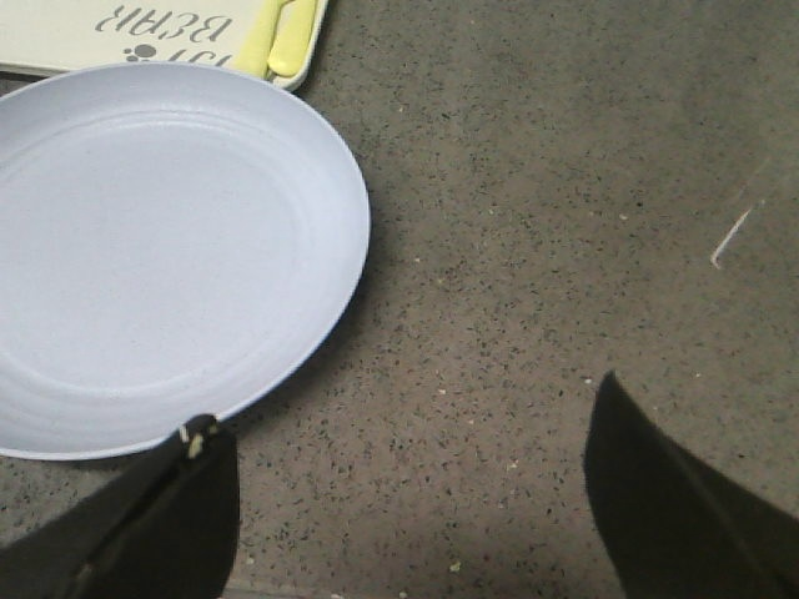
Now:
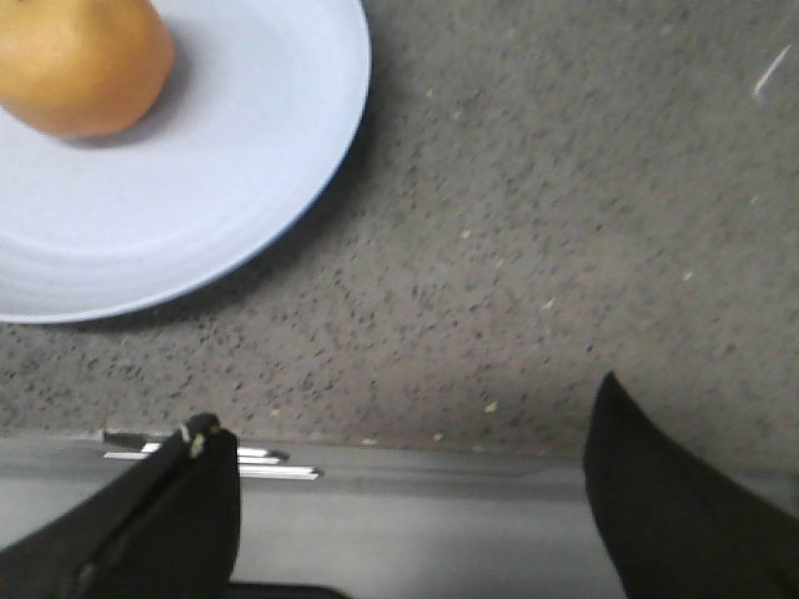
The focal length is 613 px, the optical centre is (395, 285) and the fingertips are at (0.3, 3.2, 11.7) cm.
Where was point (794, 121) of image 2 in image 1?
[733, 305]
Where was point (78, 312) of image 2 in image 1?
[78, 452]
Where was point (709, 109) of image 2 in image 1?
[660, 289]
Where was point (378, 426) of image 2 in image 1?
[347, 581]
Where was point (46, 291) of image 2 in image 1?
[52, 428]
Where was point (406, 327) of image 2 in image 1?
[381, 480]
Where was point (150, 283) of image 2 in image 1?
[150, 426]
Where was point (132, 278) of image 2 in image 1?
[133, 420]
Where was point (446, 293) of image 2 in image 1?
[421, 448]
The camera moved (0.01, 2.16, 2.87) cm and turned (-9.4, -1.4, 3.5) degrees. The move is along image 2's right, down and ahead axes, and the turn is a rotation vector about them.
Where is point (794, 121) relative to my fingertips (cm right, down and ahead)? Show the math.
Same point in image 1: (733, 305)
Lens distortion: small
Without the rotation = (733, 305) rotated by (9.4, 1.4, -3.5) degrees = (754, 182)
Disparity in y = 182 - 121 = 61 px
Pixels from centre = 182 - 285 = -103 px
Depth = (focal length * move down - pixels from centre * move ahead) / disparity = (613 * 2.16 - (-103) * 2.87) / 61 = (1324.08 - (-295.61)) / 61 = 1619.69 / 61 = 26.6 cm
Right of the camera ~ 17.1 cm
Down from the camera ~ -7.0 cm
Offset = (right, down, depth) - fingertips = (17.1, -7.0, 26.6) - (0.3, 3.2, 11.7) = (16.8, -10.2, 14.9) cm
Between the fingers? no
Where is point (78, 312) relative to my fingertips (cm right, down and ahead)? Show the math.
Same point in image 1: (78, 452)
Lens distortion: small
Without the rotation = (78, 452) rotated by (9.4, 1.4, -3.5) degrees = (114, 364)
Disparity in y = 364 - 312 = 52 px
Pixels from centre = 364 - 285 = 79 px
Depth = (focal length * move down - pixels from centre * move ahead) / disparity = (613 * 2.16 - 79 * 2.87) / 52 = (1324.08 - 226.73) / 52 = 1097.35 / 52 = 21.1 cm
Right of the camera = (x - centre x) * depth / focal length = (78 - 395) * 21.1 / 613 = -10.9 cm
Down from the camera = (y - centre y) * depth / focal length = (312 - 285) * 21.1 / 613 = 0.9 cm
Offset = (right, down, depth) - fingertips = (-10.9, 0.9, 21.1) - (0.3, 3.2, 11.7) = (-11.2, -2.3, 9.4) cm
Between the fingers? no
